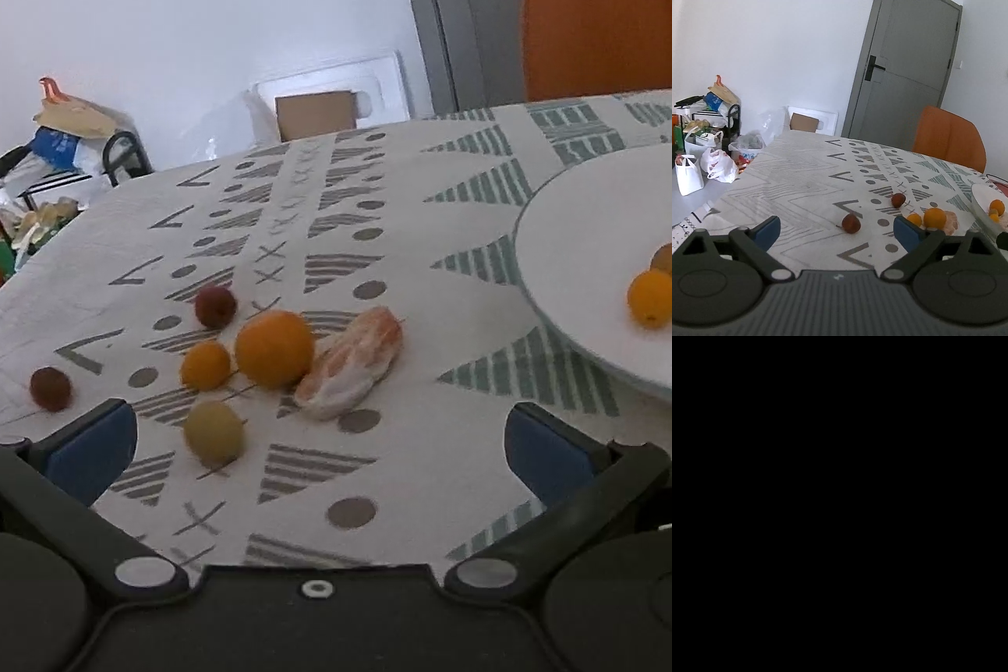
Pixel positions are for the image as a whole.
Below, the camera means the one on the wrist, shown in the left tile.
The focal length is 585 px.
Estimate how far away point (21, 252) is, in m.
1.760
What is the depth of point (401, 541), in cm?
18.9
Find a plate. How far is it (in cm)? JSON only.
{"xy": [574, 219], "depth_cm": 27.9}
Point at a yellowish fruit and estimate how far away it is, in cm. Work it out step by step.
Location: (214, 433)
Edge pixels: (190, 410), (237, 457)
Apparent span = √((237 - 190)² + (457 - 410)²) = 66 px
Physical span ≈ 2.9 cm
Distance = focal length · physical span / apparent span = 585 · 2.9 / 66 = 25.7 cm
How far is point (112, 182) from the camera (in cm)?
180.3
